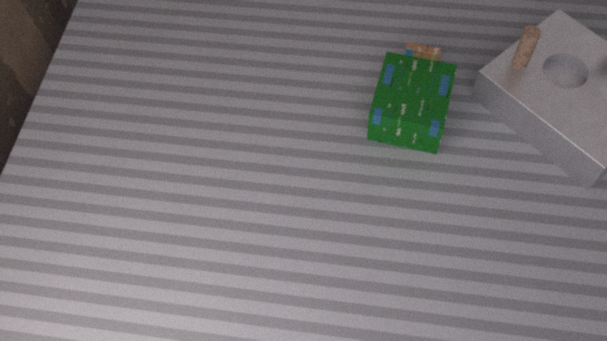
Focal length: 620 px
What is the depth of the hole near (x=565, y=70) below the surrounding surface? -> ~16 mm
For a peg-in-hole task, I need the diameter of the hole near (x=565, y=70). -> ~53 mm
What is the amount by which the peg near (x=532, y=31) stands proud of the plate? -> ~55 mm
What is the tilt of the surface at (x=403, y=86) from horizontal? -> ~0 deg
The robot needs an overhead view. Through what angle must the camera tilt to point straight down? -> ~30 deg
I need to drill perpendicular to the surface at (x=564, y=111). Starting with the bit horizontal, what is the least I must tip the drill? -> ~90 deg
